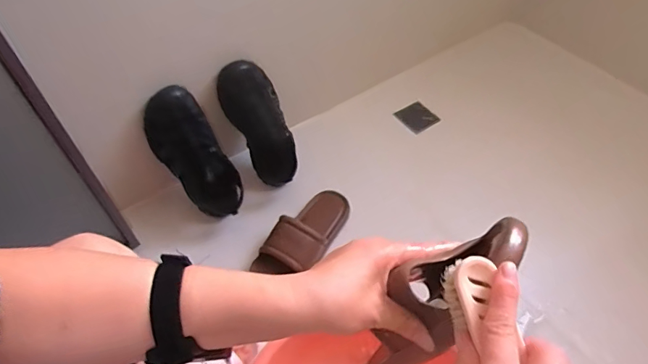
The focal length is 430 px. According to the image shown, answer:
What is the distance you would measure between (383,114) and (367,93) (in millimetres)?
81

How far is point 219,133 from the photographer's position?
1009 mm

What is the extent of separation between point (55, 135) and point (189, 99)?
241mm

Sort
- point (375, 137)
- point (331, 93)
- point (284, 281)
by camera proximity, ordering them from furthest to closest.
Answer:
1. point (331, 93)
2. point (375, 137)
3. point (284, 281)

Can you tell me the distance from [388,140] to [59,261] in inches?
38.22

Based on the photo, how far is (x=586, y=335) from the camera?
885mm

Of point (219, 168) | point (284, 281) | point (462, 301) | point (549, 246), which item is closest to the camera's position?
point (462, 301)

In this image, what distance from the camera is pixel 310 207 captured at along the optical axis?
3.188 ft

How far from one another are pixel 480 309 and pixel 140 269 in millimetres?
242

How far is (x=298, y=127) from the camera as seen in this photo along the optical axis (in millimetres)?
1161

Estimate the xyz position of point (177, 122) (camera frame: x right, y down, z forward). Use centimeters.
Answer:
(-29.3, -11.9, 85.9)

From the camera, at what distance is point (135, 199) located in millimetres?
1006

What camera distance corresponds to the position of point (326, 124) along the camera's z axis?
116.8cm

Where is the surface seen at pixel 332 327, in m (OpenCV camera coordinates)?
(0.006, 0.110, 0.325)

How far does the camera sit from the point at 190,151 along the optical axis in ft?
2.792

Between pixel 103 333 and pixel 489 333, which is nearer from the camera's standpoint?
pixel 489 333

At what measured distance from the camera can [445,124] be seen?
120.6 centimetres

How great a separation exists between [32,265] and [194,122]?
60.0 cm

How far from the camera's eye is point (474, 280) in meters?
0.294

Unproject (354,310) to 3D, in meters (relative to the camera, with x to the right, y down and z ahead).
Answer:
(0.023, 0.098, 0.324)

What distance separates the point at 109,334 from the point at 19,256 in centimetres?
8.4

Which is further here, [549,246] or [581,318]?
[549,246]
